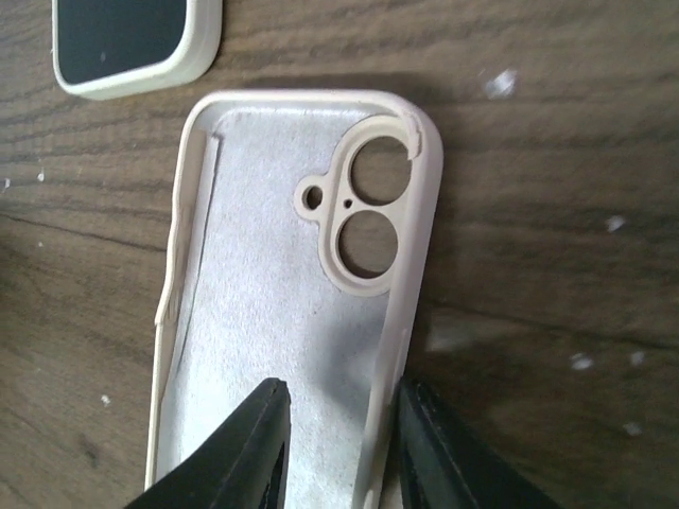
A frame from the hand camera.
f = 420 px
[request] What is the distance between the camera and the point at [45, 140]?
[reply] about 180 mm
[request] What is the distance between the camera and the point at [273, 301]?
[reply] about 116 mm
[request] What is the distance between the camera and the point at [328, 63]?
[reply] about 106 mm
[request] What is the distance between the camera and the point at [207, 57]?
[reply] about 121 mm
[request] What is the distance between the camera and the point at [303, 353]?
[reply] about 112 mm
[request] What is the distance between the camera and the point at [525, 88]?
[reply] about 83 mm
